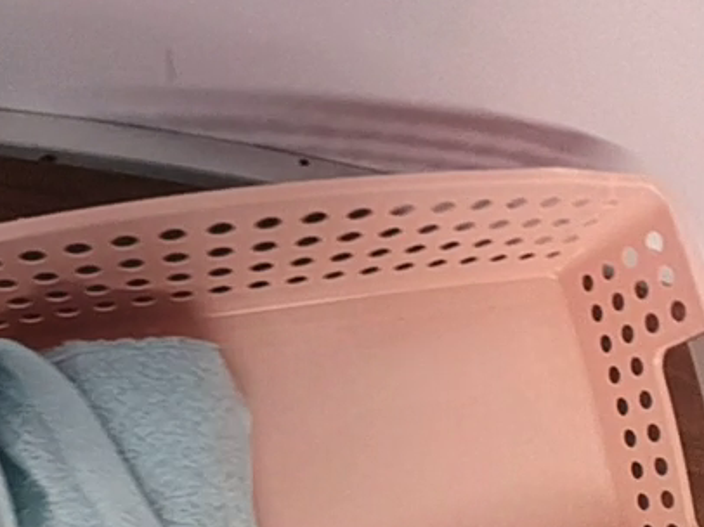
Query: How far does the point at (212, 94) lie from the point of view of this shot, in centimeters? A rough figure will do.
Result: Estimated at 26 centimetres.
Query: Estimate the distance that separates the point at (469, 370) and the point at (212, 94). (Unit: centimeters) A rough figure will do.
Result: Roughly 17 centimetres.
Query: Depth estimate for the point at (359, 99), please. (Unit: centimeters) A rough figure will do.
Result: About 25 centimetres from the camera.
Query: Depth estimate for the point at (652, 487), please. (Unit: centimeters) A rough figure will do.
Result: Around 22 centimetres.
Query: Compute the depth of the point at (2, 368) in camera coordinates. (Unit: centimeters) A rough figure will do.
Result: I'd estimate 15 centimetres.
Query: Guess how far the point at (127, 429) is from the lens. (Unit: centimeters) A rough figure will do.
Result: Somewhere near 16 centimetres.
